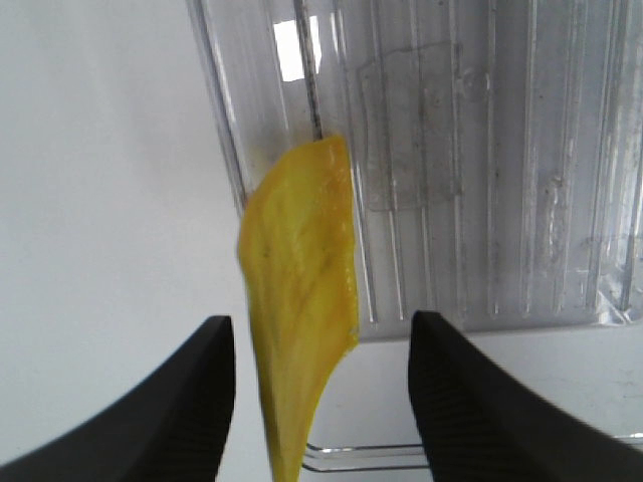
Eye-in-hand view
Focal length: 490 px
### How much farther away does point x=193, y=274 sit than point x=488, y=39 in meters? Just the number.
0.041

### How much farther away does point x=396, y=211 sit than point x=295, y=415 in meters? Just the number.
0.029

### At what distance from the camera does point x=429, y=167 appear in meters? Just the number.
0.162

